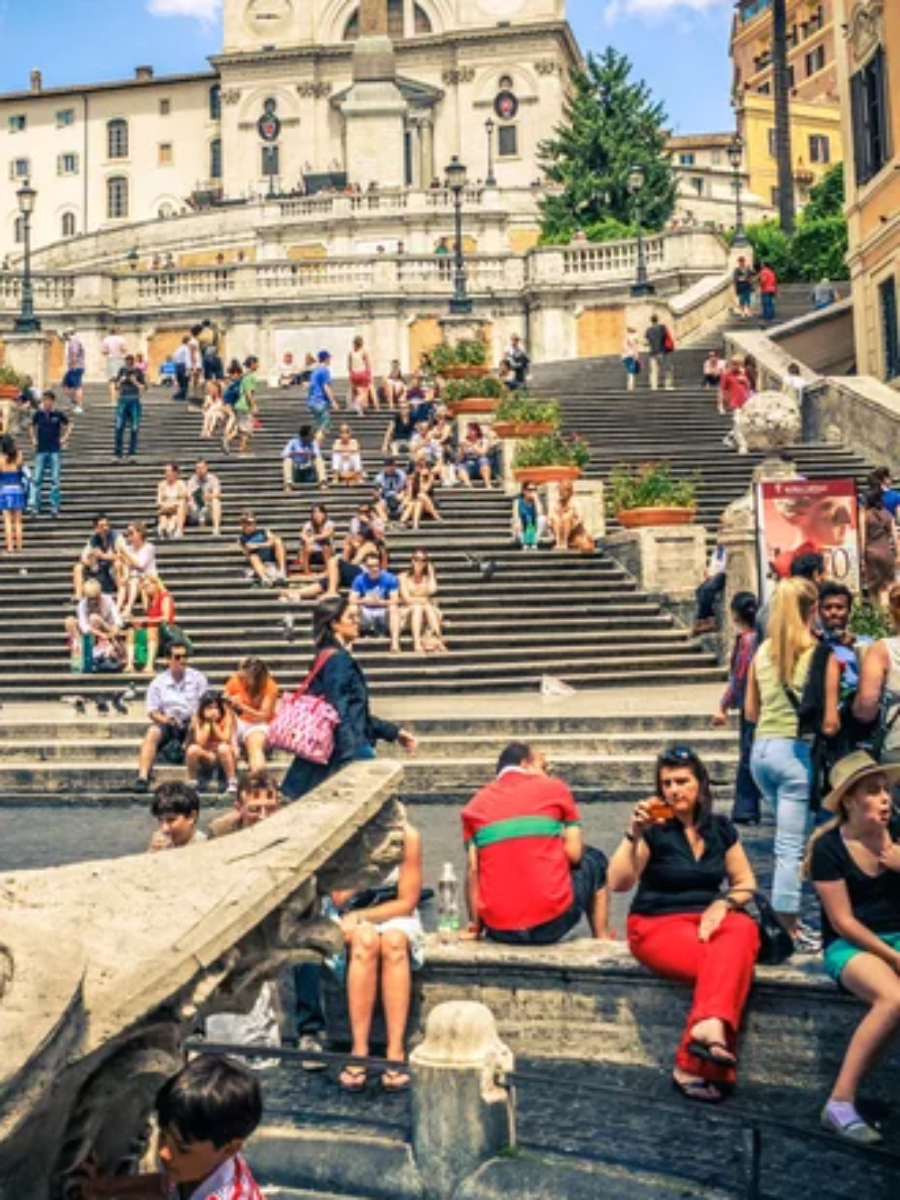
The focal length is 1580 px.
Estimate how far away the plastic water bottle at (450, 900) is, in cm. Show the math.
Edges: (448, 861), (448, 939)
Real size ≈ 34.5 cm
Size in the image = 939 - 861 = 78 px
Depth = focal length · real size / size in the image = 1580 · 34.5 / 78 = 698.8 cm
